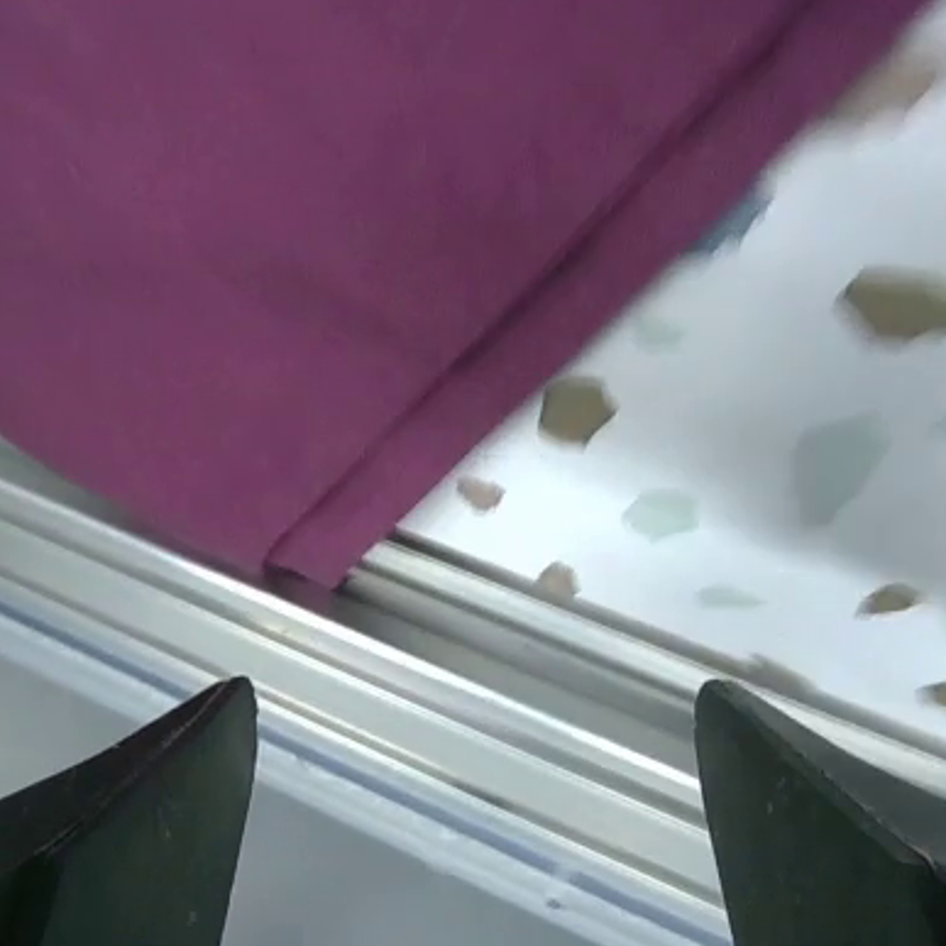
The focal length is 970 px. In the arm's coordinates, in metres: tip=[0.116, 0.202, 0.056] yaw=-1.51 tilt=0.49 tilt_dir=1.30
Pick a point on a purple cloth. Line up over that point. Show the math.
Purple cloth: pixel (245, 248)
Where the gripper would land: (600, 520)
Offset right in the image ≈ -0.072 m
Offset up in the image ≈ 0.042 m
Image right, in the arm's axes = (cos(yaw), sin(yaw)) = (cos(-1.51), sin(-1.51)) = (0.061, -0.998)
Image up, in the arm's axes = (-sin(yaw), cos(yaw)) = (0.998, 0.061)
Move = offset right × image right + offset up × image up = -0.072 × (0.061, -0.998) + 0.042 × (0.998, 0.061) = (0.038, 0.074) m
New position = tip + move = (0.116, 0.202) + (0.038, 0.074) = (0.154, 0.276) m
Distance to move = √(0.038² + 0.074²) = 0.083 m
Lined up before moving (within 0.02 m)? 0.083 ≥ 0.02, so no
